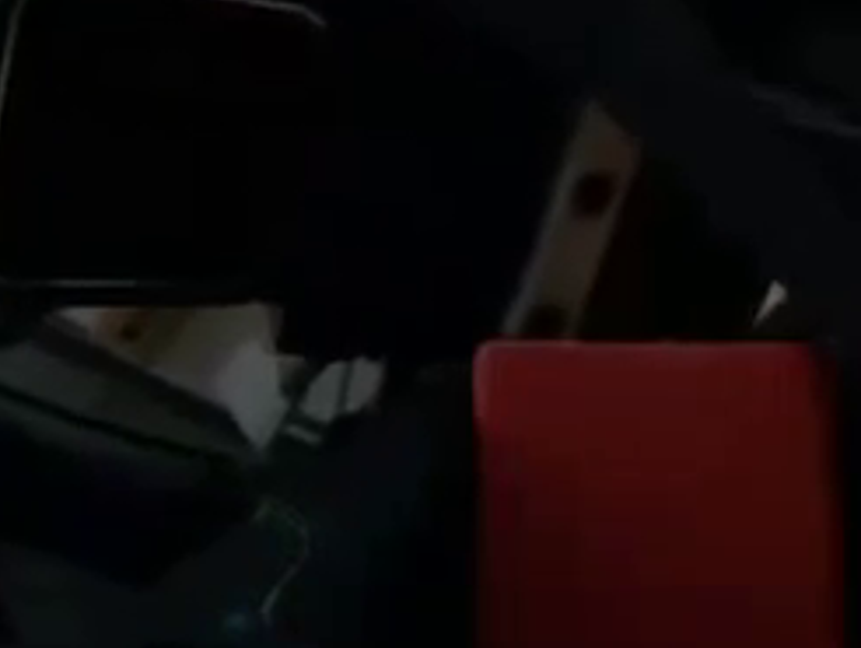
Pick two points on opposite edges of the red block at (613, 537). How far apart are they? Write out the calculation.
Real span: about 2.8 cm
Edge pixels: (481, 537), (838, 537)
Apparent span = 838 - 481 = 357 px
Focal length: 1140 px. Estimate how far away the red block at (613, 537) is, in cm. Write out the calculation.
Depth = focal length * real span / apparent span = 1140 * 2.8 / 357 = 8.9 cm
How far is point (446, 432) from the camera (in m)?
0.089
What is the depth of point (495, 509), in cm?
9.2
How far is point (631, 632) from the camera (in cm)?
8.9
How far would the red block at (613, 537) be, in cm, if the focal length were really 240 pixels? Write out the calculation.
Depth = focal length * real span / apparent span = 240 * 2.8 / 357 = 1.9 cm
